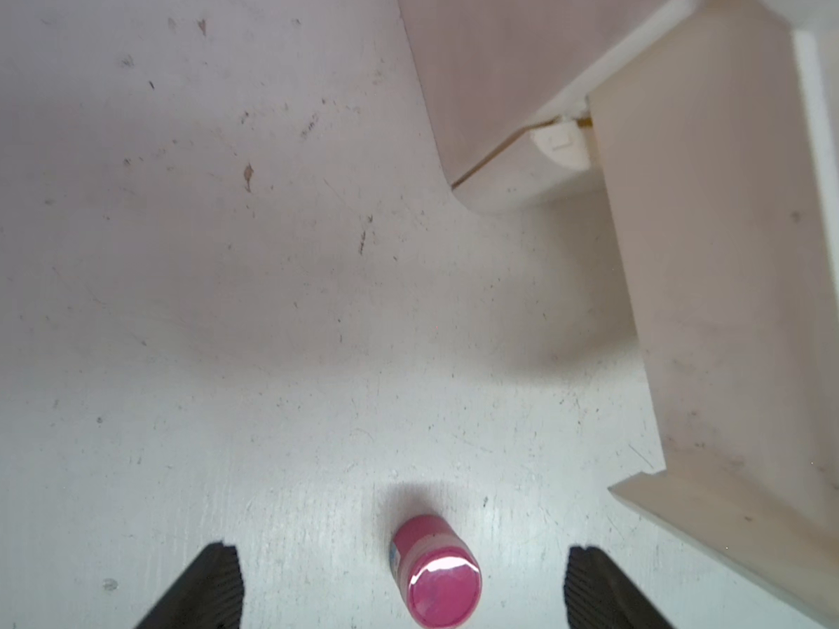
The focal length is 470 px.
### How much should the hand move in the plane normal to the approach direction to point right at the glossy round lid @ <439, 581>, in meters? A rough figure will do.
Right by 0.01 meters and down by 0.09 meters

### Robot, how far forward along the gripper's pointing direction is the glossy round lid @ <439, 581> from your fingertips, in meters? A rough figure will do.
0.06 meters

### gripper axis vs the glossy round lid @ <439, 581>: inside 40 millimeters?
No

